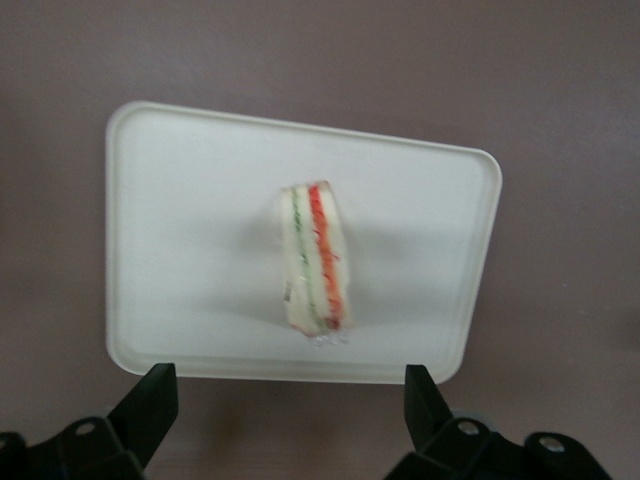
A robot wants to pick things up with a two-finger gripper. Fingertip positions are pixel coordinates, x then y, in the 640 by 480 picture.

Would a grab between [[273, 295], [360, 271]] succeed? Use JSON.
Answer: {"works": true}

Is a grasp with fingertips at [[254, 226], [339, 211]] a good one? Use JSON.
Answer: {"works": false, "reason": "slips"}

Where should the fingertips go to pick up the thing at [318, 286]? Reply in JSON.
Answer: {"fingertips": [[271, 268], [360, 262]]}

